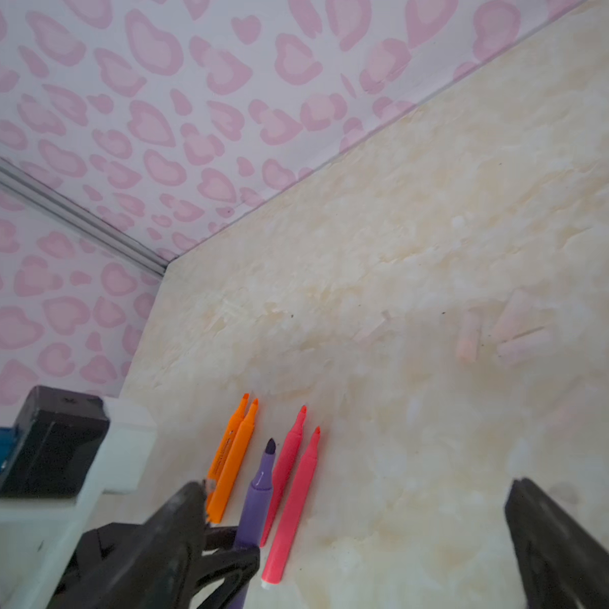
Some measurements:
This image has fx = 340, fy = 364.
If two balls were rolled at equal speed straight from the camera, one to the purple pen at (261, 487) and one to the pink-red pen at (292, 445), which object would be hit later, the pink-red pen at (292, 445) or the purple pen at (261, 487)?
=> the pink-red pen
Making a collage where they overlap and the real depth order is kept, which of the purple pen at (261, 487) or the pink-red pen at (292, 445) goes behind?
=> the pink-red pen
